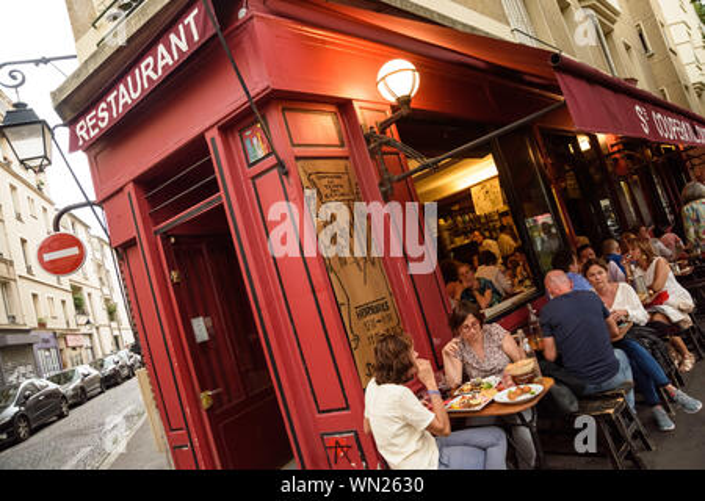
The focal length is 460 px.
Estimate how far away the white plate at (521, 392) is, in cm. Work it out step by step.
Opposite edges: (493, 398), (543, 389)
Actual size ≈ 35.2 cm
Size in the image = sqrt((543 - 493)^2 + (398 - 389)^2) = 51 px
Depth = focal length * actual size / size in the image = 460 * 35.2 / 51 = 317.5 cm
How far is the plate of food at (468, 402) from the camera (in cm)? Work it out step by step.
Opposite edges: (445, 405), (493, 398)
Actual size ≈ 35.4 cm
Size in the image = sqrt((493 - 445)^2 + (405 - 398)^2) = 49 px
Depth = focal length * actual size / size in the image = 460 * 35.4 / 49 = 332.3 cm
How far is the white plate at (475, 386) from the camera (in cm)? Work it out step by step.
Opposite edges: (454, 390), (502, 382)
Actual size ≈ 38.9 cm
Size in the image = sqrt((502 - 454)^2 + (390 - 382)^2) = 49 px
Depth = focal length * actual size / size in the image = 460 * 38.9 / 49 = 365.2 cm
